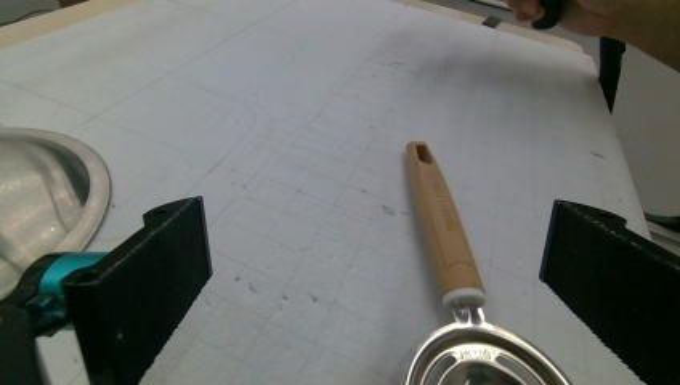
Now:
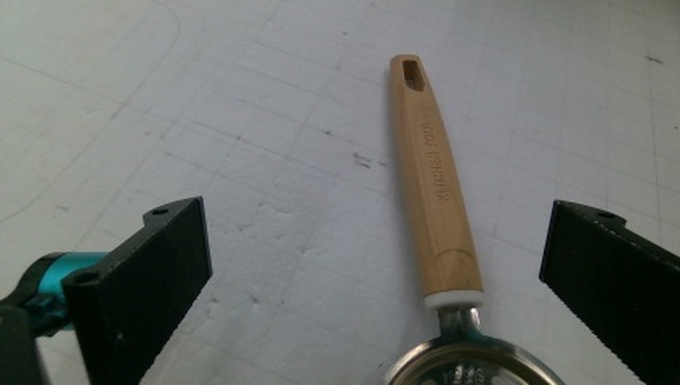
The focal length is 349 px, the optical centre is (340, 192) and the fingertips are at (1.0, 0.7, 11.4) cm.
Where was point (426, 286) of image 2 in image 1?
[443, 287]
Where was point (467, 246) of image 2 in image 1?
[471, 261]
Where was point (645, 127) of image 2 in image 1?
[597, 199]
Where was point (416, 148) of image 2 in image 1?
[429, 198]
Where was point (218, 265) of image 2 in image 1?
[287, 274]
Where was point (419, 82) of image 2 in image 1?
[428, 158]
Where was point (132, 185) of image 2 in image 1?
[223, 217]
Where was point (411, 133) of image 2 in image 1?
[425, 190]
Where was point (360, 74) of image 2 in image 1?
[384, 154]
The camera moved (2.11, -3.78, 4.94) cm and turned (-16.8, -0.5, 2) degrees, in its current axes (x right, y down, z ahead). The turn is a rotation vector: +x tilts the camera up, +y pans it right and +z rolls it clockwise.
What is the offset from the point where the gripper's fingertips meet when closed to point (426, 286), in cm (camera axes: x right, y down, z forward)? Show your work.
In image 1: (443, 287)
Lens distortion: small
Without the rotation = (443, 287) rotated by (16.8, 0.5, -2) degrees = (444, 179)
Disparity in y = 179 − 286 = -107 px
Pixels from centre = 179 − 192 = -13 px
Depth = (focal length × move down − pixels from centre × move ahead) / disparity = (349 × (-3.78) − (-13) × 4.94) / (-107) = (-1319.22 − (-64.22)) / (-107) = -1255 / (-107) = 11.7 cm
Right of the camera = (x − centre x) × depth / focal length = (426 − 340) × 11.7 / 349 = 2.9 cm
Down from the camera = (y − centre y) × depth / focal length = (286 − 192) × 11.7 / 349 = 3.2 cm
Offset = (right, down, depth) − fingertips = (2.9, 3.2, 11.7) − (1.0, 0.7, 11.4) = (1.9, 2.5, 0.3) cm
Between the fingers? no
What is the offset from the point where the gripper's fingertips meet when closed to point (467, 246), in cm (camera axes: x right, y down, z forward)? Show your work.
In image 1: (471, 261)
Lens distortion: small
Without the rotation = (471, 261) rotated by (16.8, 0.5, -2) degrees = (473, 153)
Disparity in y = 153 − 246 = -93 px
Pixels from centre = 153 − 192 = -39 px
Depth = (focal length × move down − pixels from centre × move ahead) / disparity = (349 × (-3.78) − (-39) × 4.94) / (-93) = (-1319.22 − (-192.66)) / (-93) = -1126.56 / (-93) = 12.1 cm
Right of the camera = (x − centre x) × depth / focal length = (467 − 340) × 12.1 / 349 = 4.4 cm
Down from the camera = (y − centre y) × depth / focal length = (246 − 192) × 12.1 / 349 = 1.9 cm
Offset = (right, down, depth) − fingertips = (4.4, 1.9, 12.1) − (1.0, 0.7, 11.4) = (3.4, 1.2, 0.7) cm
Between the fingers? maybe
